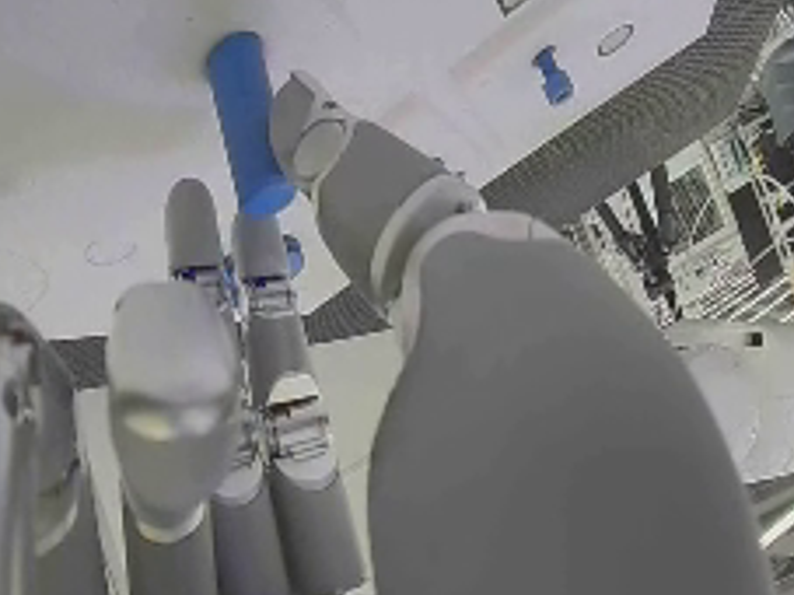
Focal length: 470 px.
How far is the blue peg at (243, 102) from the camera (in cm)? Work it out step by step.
True size ≈ 4.2 cm
Edges: (230, 37), (266, 215)
Size in the image = sqrt((266 - 230)^2 + (215 - 37)^2) = 182 px
Distance from the camera = focal length * true size / size in the image = 470 * 4.2 / 182 = 10.8 cm
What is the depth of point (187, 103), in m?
0.135
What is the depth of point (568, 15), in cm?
18.0
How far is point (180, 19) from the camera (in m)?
0.108
